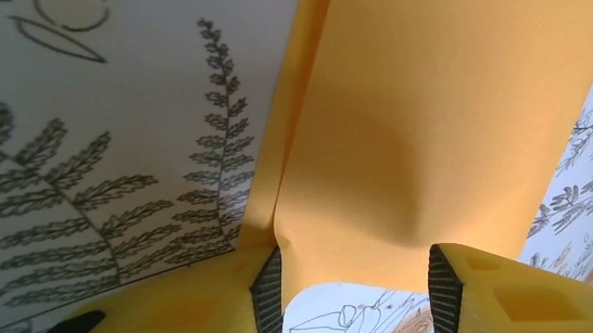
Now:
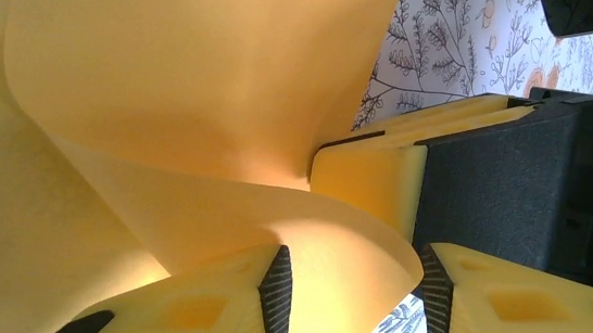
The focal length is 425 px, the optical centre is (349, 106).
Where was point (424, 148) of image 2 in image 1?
moved
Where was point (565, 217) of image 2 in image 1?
out of view
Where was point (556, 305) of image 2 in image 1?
on the gripper
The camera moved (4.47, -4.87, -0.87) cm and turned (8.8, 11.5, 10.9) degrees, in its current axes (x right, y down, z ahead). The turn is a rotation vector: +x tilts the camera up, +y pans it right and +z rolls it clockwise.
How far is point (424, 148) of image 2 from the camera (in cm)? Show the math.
Same point in image 1: it moved, so can't triangulate
Depth by eye ≈ 9.8 cm
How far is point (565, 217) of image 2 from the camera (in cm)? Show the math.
Same point in image 1: out of view, so can't triangulate
Depth by eye ≈ 10.5 cm
